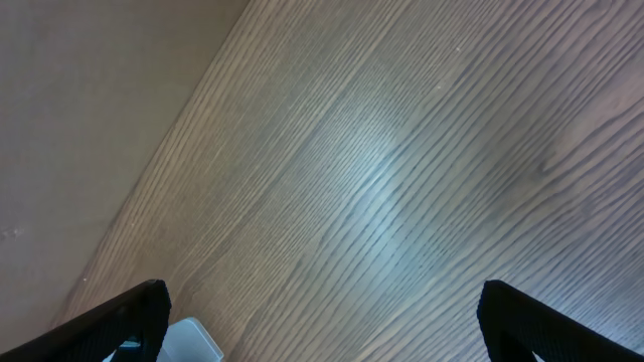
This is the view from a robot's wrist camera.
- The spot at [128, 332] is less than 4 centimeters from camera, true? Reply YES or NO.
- NO
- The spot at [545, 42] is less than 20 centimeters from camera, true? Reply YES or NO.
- NO
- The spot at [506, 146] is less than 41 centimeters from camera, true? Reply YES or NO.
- YES
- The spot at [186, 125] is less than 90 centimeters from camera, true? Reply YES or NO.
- YES
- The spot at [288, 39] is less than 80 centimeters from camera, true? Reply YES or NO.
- YES
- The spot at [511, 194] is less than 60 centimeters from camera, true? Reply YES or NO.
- YES
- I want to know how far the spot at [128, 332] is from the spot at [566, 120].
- 36.5 centimeters
